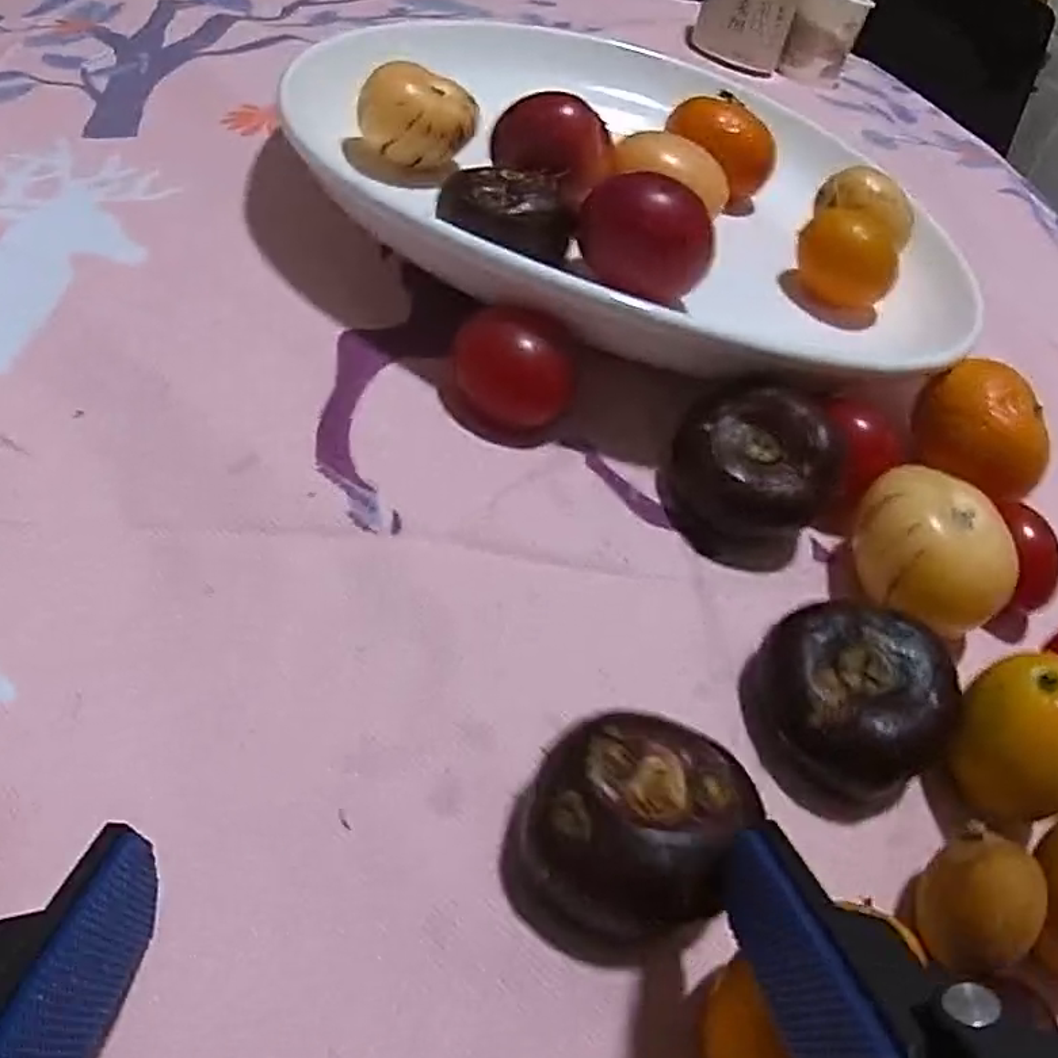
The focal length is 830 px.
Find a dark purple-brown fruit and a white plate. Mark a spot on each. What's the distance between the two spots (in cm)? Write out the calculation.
Dark purple-brown fruit: pixel (629, 822), depth ≈ 12.0 cm
White plate: pixel (923, 314), depth ≈ 24.4 cm
Offset across the image ≈ 19.8 cm
Depth offset = 24.4 − 12.0 = 12.4 cm
Distance = √(offset across the image² + depth offset²) = √(19.8² + 12.4²) = 23.4 cm
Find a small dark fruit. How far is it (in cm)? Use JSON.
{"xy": [516, 210], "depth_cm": 20.5}
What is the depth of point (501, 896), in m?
0.132
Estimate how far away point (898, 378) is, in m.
0.188
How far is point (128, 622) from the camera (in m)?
0.148
